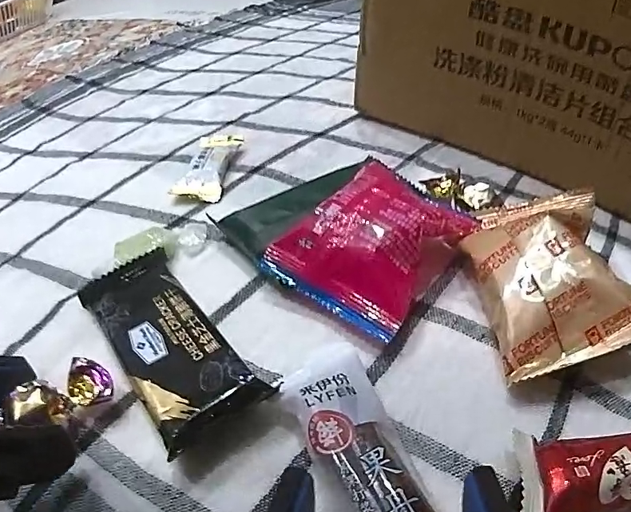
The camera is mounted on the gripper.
Input: Along the viewing direction, how far away is the cardboard box located at column 573, row 61?
A. 20.7 centimeters
B. 5.4 centimeters
C. 2.7 centimeters
D. 10.6 centimeters
Output: A.
Input: Depth of point column 367, row 60 minus depth of point column 284, row 338?
A. 2.4 centimeters
B. 1.1 centimeters
C. 11.0 centimeters
D. 5.1 centimeters
Output: C.
Input: What is the distance between the camera and the purple-and-gold wrapped candy located at column 34, row 401?
A. 23.0 centimeters
B. 7.7 centimeters
C. 13.3 centimeters
Output: C.
Input: Which is the more faraway one, point column 95, row 392 or the long fruit-leather bar located at column 381, row 492?
A. point column 95, row 392
B. the long fruit-leather bar located at column 381, row 492
Output: A.
